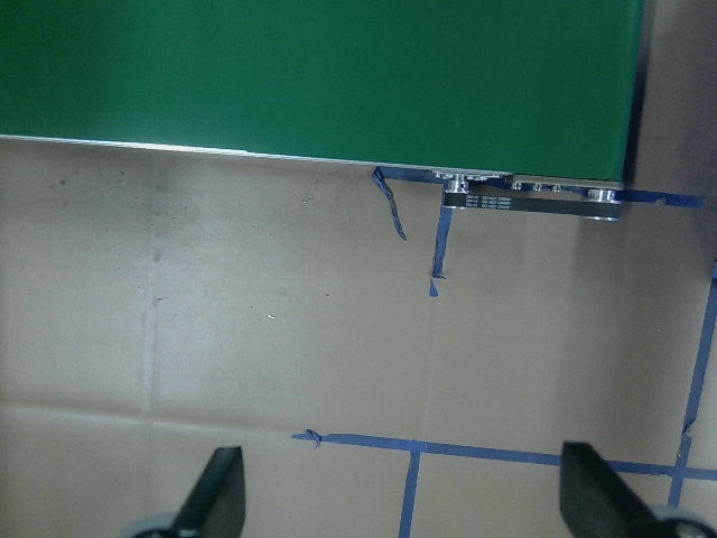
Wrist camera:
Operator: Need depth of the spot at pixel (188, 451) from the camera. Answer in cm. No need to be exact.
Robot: 48 cm
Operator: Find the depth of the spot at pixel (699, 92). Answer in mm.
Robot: 424 mm
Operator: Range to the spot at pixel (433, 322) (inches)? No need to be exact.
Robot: 18 in
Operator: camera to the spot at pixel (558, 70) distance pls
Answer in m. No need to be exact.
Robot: 0.36 m
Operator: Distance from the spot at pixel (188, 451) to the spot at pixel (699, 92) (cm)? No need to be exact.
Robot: 54 cm
